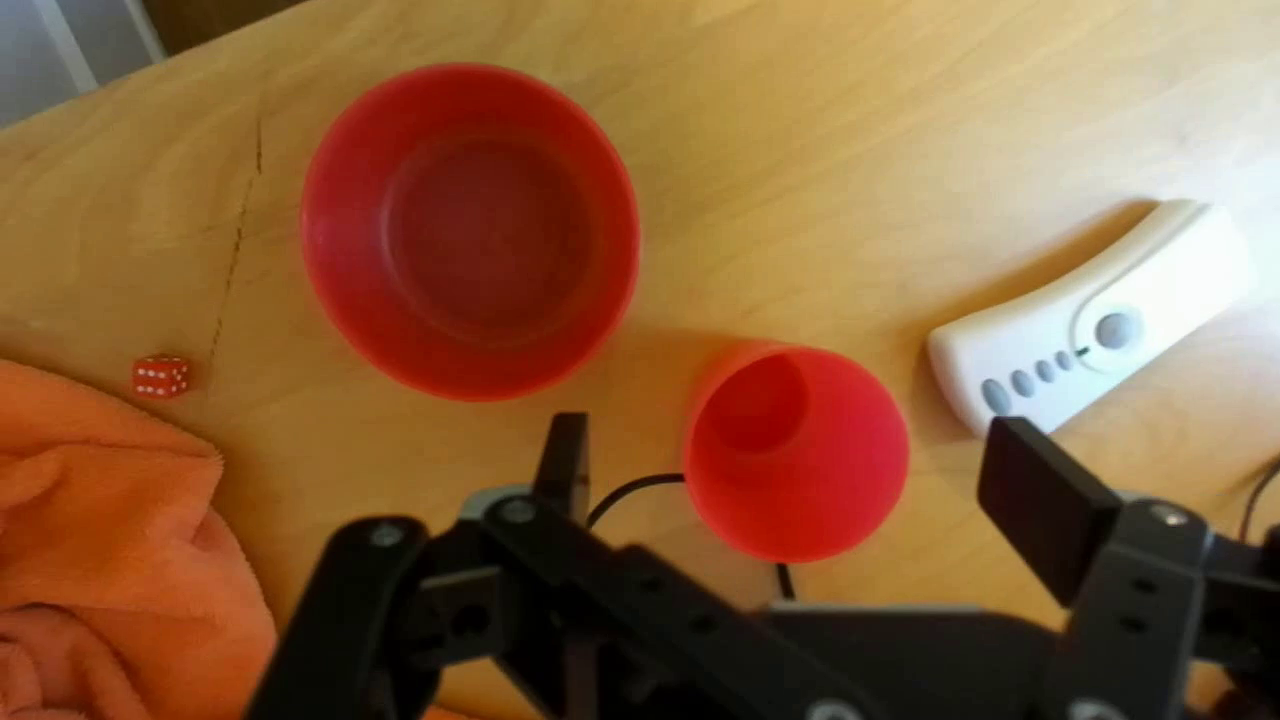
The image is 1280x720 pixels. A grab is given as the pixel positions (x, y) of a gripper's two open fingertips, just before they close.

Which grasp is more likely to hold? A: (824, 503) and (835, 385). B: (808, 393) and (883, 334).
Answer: B

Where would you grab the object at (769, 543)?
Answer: [[638, 507], [757, 450]]

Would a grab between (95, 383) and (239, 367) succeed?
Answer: No

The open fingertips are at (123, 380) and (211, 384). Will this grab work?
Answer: Yes

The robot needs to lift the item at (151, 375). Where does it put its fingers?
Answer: [[119, 370], [214, 378]]

